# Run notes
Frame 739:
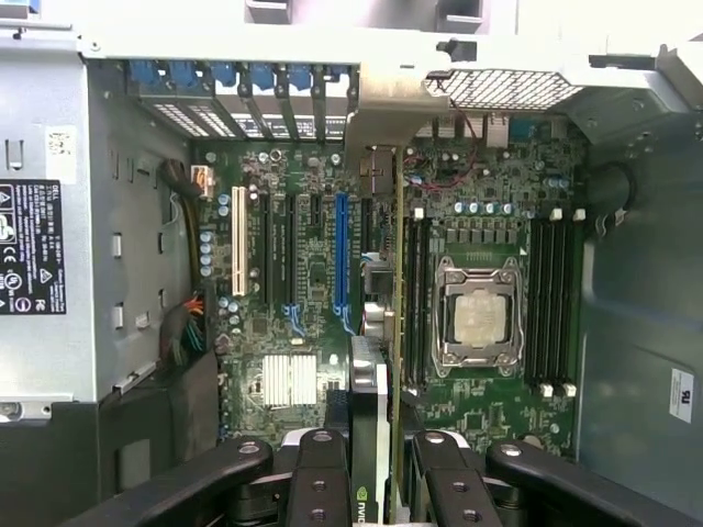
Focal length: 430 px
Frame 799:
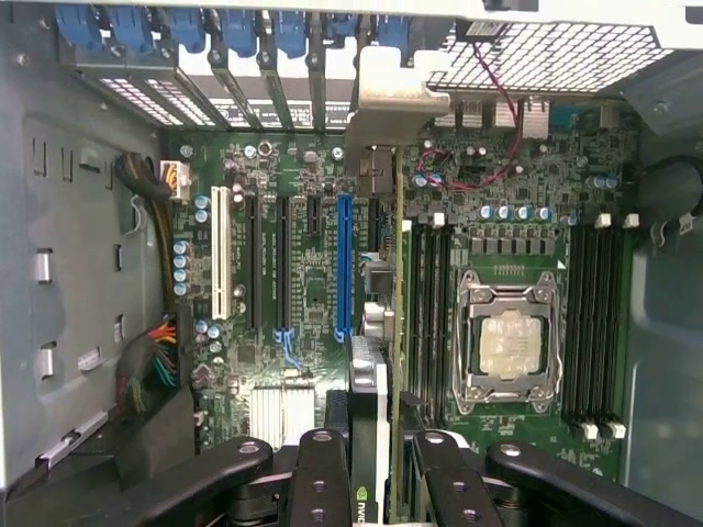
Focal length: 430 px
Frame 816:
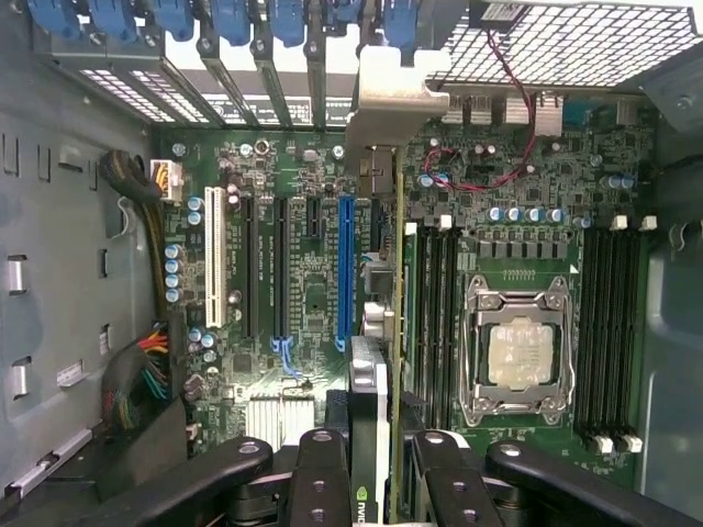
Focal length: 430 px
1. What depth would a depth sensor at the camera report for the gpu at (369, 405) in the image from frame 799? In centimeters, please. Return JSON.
{"estimate_cm": 12.4}
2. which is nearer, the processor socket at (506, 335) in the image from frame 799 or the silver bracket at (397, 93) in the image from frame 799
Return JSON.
{"estimate": "silver bracket"}
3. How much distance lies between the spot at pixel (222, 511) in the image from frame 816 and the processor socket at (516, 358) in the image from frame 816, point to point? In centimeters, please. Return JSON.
{"estimate_cm": 23.8}
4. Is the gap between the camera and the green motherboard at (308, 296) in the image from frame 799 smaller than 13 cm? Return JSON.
{"estimate": false}
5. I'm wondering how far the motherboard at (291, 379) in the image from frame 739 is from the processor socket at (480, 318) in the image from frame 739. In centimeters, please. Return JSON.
{"estimate_cm": 16.5}
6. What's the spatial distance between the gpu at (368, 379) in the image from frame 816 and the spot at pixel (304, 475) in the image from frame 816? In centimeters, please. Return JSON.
{"estimate_cm": 4.4}
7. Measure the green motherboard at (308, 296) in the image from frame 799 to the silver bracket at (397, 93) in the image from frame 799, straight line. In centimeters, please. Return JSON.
{"estimate_cm": 20.1}
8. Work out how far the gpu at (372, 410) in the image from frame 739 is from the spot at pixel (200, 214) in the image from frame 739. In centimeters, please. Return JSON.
{"estimate_cm": 27.3}
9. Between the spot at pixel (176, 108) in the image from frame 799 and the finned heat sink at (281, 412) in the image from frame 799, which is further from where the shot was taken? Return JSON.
{"estimate": "finned heat sink at (281, 412) in the image from frame 799"}
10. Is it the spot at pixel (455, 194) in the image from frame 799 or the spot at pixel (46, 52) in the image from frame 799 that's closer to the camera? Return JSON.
{"estimate": "spot at pixel (46, 52) in the image from frame 799"}
